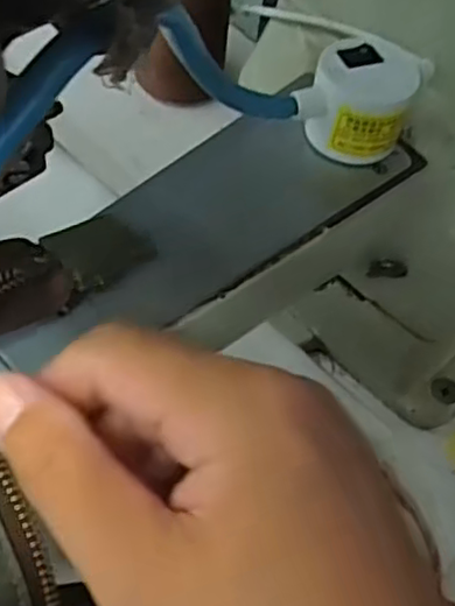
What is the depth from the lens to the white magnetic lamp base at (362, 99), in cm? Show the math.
Edge pixels: (387, 40), (328, 158)
Physical size parallel to the image plane ≈ 4.9 cm
Apparent size = √((387 - 328)² + (158 - 40)²) = 132 px
Focal length ≈ 780 px
Depth = focal length · physical size / apparent size = 780 · 4.9 / 132 = 29.0 cm
